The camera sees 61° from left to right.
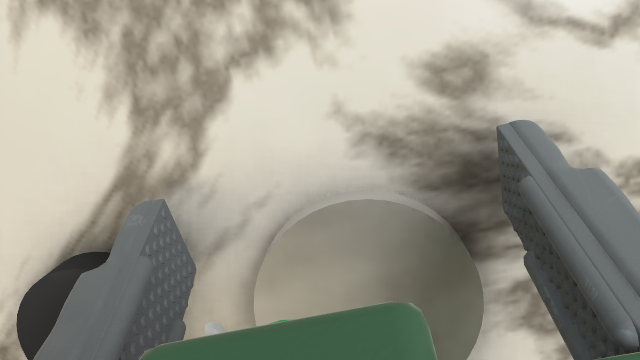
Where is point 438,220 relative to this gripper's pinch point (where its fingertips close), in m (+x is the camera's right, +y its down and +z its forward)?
(0.030, 0.005, -0.001)

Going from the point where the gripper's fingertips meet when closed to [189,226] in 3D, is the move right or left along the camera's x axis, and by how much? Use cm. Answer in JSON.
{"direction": "left", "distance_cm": 4.6}

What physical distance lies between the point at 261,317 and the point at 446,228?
0.06 meters

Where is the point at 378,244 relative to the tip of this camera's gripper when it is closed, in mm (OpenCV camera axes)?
(13, 13, 1)

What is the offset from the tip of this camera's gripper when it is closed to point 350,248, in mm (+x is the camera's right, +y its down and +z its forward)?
(5, 14, 2)

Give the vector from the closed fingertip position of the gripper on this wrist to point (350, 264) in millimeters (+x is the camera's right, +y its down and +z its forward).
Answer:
(5, 19, 3)

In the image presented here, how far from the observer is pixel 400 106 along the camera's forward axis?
159mm

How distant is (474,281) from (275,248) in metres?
0.06

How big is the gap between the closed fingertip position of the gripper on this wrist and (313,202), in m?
0.01

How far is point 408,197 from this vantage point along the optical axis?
0.543 feet

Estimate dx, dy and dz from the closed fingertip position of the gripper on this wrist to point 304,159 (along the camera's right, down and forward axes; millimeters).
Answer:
(-9, -13, 6)

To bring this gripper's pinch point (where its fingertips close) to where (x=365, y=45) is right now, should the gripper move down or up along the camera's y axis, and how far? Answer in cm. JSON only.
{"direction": "up", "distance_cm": 4.5}

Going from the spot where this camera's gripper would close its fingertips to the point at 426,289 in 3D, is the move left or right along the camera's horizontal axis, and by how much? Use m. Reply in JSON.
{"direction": "right", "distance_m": 0.028}

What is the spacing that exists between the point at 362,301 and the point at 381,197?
0.03 m

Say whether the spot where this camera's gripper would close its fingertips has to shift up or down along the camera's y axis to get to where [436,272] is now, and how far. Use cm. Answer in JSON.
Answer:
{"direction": "down", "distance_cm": 2.1}

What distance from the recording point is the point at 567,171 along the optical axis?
0.12 m

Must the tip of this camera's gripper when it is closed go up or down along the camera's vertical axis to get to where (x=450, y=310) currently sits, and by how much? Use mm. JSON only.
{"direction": "down", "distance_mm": 33}

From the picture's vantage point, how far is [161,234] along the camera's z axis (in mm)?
149

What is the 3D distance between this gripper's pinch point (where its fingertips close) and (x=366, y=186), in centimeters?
1.3

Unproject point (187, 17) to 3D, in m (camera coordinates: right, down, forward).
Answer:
(-0.038, -0.047, 0.156)
